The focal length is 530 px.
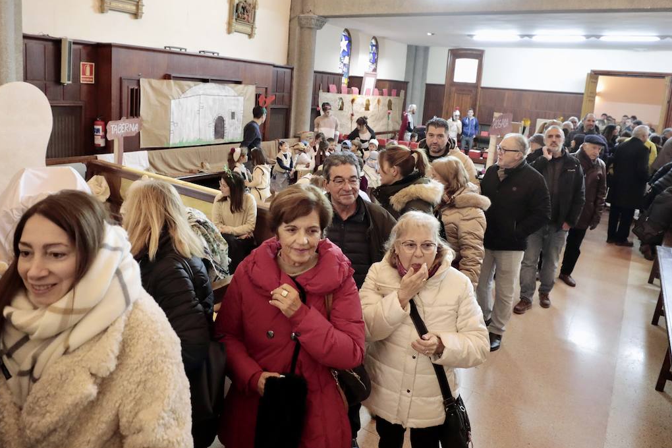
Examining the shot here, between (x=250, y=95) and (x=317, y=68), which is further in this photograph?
(x=317, y=68)

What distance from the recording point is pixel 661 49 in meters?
15.0

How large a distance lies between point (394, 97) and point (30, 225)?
17.6 metres

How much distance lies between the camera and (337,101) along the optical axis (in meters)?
14.5

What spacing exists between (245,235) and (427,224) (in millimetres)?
2206

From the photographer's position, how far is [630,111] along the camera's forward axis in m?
18.0

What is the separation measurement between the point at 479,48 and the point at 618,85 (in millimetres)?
4632

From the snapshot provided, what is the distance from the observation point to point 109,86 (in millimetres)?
7905

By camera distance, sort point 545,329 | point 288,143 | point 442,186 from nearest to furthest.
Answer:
point 442,186 → point 545,329 → point 288,143

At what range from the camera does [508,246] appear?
4268 millimetres

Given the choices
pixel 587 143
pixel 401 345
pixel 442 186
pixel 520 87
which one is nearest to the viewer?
pixel 401 345

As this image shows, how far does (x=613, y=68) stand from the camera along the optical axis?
16.9 meters

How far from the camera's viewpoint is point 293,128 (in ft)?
41.6

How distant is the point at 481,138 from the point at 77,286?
1720 centimetres

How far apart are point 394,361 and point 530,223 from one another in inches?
96.6

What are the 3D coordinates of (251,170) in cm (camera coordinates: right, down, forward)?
(-115, -72, 704)

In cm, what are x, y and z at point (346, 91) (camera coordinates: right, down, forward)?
(29, -375, 1495)

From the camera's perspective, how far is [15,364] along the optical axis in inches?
49.1

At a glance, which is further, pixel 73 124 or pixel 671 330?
pixel 73 124

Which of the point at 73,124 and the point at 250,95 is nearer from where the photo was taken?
the point at 73,124

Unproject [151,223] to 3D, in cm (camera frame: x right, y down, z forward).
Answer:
(-67, 0, 187)

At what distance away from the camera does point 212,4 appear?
395 inches

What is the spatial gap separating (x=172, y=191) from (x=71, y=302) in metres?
0.87
